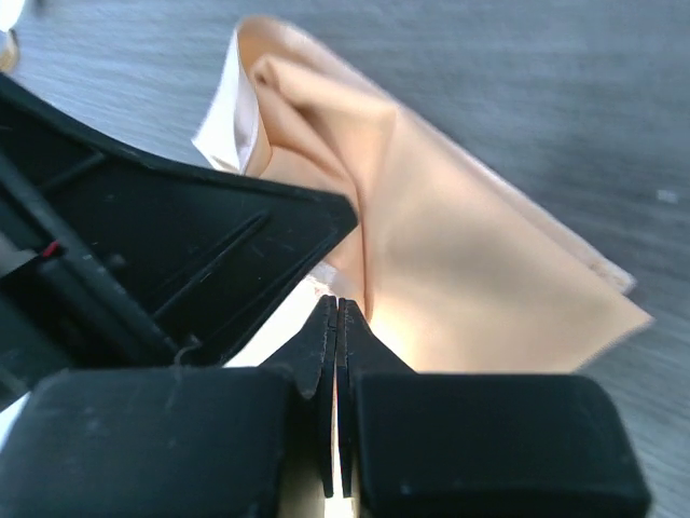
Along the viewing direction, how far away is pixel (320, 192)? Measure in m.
0.146m
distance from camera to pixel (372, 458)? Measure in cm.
3.1cm
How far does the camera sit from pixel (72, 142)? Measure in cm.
9.8cm
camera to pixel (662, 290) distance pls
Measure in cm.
10.8cm
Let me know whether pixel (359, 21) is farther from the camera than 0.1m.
yes
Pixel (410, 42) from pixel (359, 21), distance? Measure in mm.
23mm
